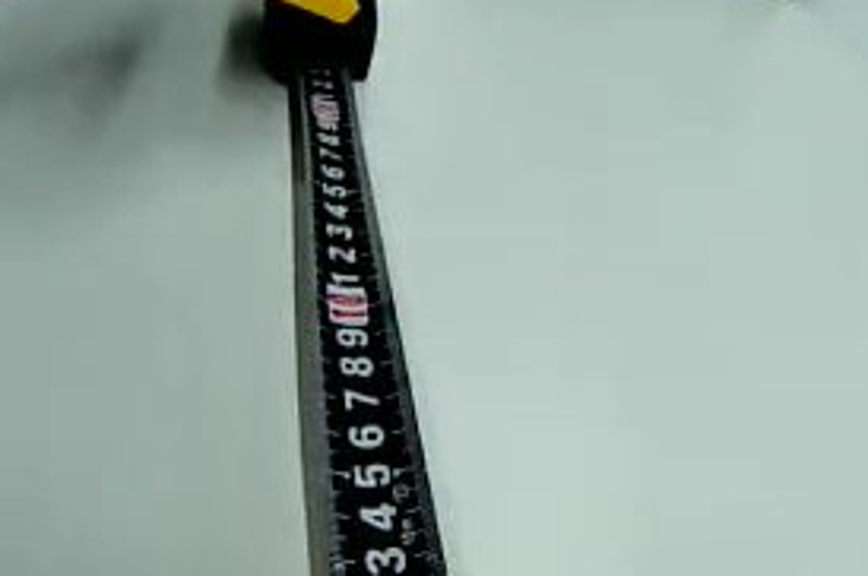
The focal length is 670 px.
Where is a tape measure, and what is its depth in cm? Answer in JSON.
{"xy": [375, 526], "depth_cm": 13.2}
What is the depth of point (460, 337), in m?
0.186
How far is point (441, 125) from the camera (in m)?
0.252
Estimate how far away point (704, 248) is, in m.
0.217
